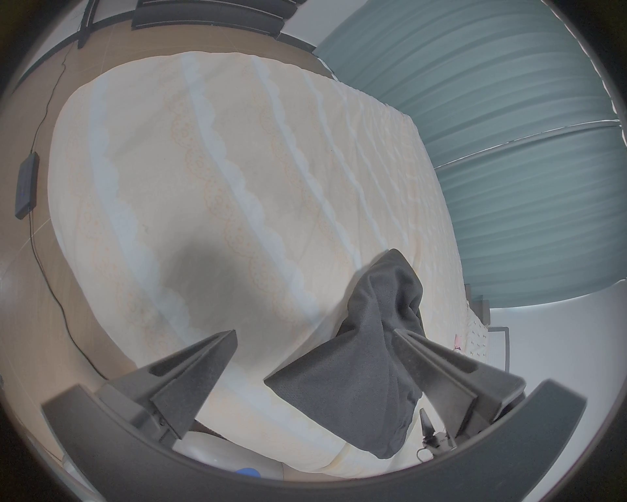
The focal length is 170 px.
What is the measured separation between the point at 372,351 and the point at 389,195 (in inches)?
9.53

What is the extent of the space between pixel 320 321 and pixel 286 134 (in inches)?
6.84

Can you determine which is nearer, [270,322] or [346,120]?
[270,322]

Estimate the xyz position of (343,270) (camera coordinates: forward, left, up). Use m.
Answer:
(0.164, -0.031, -0.019)

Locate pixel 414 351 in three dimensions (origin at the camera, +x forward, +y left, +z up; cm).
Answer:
(6.5, -4.8, -4.7)

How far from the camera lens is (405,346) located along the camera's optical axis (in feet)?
0.239

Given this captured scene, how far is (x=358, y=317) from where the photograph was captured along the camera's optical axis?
5.43 inches

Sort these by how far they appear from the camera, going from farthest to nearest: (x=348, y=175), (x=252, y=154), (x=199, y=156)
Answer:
1. (x=348, y=175)
2. (x=252, y=154)
3. (x=199, y=156)

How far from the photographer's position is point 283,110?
142 mm

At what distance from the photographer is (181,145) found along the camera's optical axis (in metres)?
0.084

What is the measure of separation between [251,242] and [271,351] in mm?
79

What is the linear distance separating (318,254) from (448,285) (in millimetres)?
702

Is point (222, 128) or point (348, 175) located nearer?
point (222, 128)

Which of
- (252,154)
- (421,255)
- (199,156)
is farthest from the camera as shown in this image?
(421,255)

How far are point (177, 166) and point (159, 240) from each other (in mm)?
48

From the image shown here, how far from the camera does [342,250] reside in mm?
167

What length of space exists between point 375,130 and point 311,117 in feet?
0.678

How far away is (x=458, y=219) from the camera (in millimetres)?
1244

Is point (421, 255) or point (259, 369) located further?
point (421, 255)

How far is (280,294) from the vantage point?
0.120 metres

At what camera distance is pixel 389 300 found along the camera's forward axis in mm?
173

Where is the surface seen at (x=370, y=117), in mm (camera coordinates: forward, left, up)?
(292, -124, 284)

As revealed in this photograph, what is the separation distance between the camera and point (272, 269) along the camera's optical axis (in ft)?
0.390
